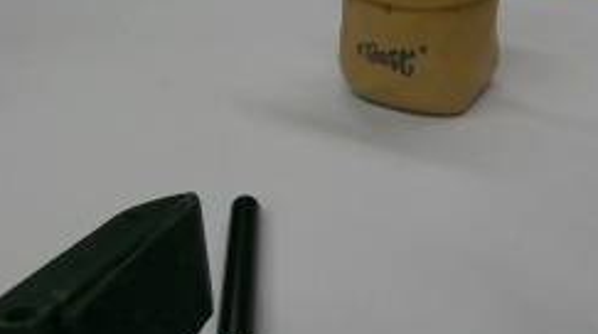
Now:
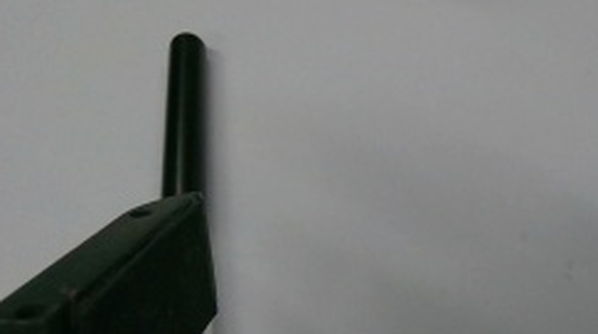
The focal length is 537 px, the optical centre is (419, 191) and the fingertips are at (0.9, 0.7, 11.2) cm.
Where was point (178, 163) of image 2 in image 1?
[233, 300]
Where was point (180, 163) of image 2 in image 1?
[235, 300]
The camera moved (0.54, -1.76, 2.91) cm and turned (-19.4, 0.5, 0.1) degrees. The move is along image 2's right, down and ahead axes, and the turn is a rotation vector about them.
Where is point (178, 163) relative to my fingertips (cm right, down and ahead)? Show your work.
In image 1: (233, 300)
Lens distortion: small
Corrected for the turn = (233, 300) rotated by (19.4, -0.5, -0.1) degrees = (230, 117)
Parallax in x = 230 - 178 = 52 px
Pixels from centre = 230 - 419 = -189 px
Depth = (focal length × move right - pixels from centre × move ahead) / parallax = (537 × 0.54 - (-189) × 2.91) / 52 = (289.98 - (-549.99)) / 52 = 839.97 / 52 = 16.2 cm
Right of the camera = (x - centre x) × depth / focal length = (178 - 419) × 16.2 / 537 = -7.3 cm
Down from the camera = (y - centre y) × depth / focal length = (163 - 191) × 16.2 / 537 = -0.8 cm
From the fingertips = (right, down, depth) - fingertips = (-7.3, -0.8, 16.2) - (0.9, 0.7, 11.2) = (-8.2, -1.5, 5.0) cm
Would the fingertips close on that exact spot? no
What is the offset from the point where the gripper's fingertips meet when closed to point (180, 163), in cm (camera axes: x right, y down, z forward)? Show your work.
In image 1: (235, 300)
Lens distortion: small
Corrected for the turn = (235, 300) rotated by (19.4, -0.5, -0.1) degrees = (232, 117)
Parallax in x = 232 - 180 = 52 px
Pixels from centre = 232 - 419 = -187 px
Depth = (focal length × move right - pixels from centre × move ahead) / parallax = (537 × 0.54 - (-187) × 2.91) / 52 = (289.98 - (-544.17)) / 52 = 834.15 / 52 = 16.0 cm
Right of the camera = (x - centre x) × depth / focal length = (180 - 419) × 16.0 / 537 = -7.1 cm
Down from the camera = (y - centre y) × depth / focal length = (163 - 191) × 16.0 / 537 = -0.8 cm
From the fingertips = (right, down, depth) - fingertips = (-7.1, -0.8, 16.0) - (0.9, 0.7, 11.2) = (-8.0, -1.5, 4.8) cm
Would the fingertips close on that exact spot? no
